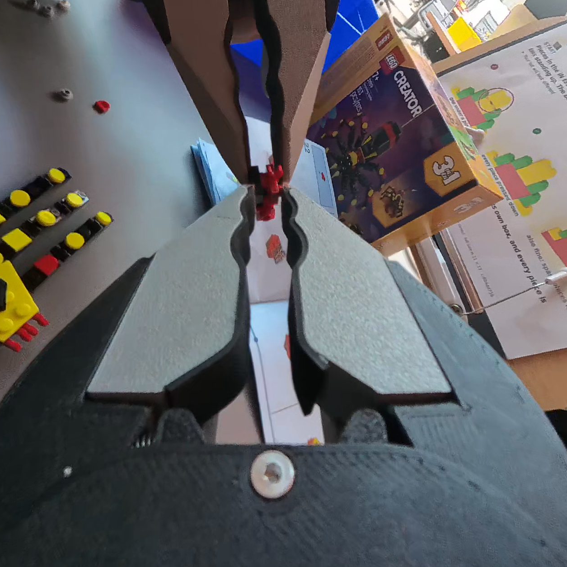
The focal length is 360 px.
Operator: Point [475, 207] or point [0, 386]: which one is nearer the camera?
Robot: Point [0, 386] is the nearer one.
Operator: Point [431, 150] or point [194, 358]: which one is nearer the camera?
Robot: Point [194, 358] is the nearer one.
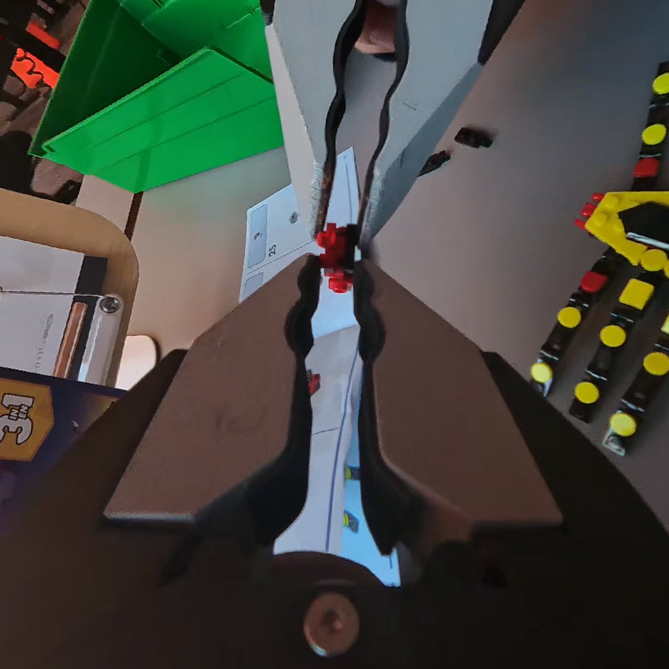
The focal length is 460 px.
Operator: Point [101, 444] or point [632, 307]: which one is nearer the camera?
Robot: Point [101, 444] is the nearer one.
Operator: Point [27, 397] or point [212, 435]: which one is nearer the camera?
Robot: Point [212, 435] is the nearer one.
